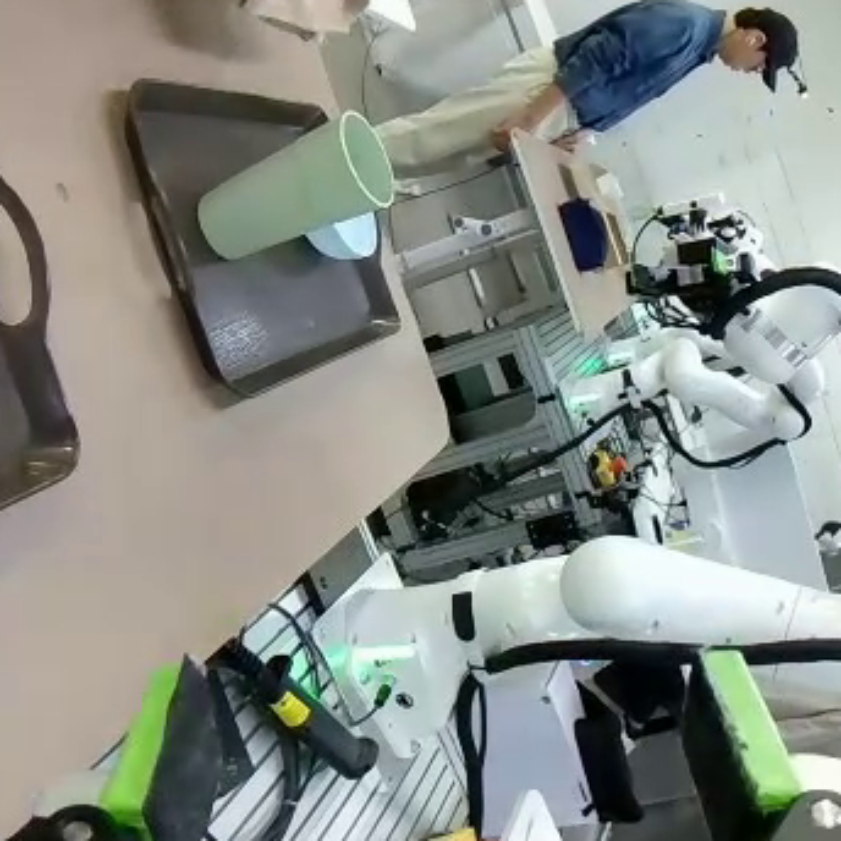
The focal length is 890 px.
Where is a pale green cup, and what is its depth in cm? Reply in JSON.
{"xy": [323, 179], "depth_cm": 68.8}
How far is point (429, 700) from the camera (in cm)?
102.3
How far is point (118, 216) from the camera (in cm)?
63.5
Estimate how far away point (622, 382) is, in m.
2.623
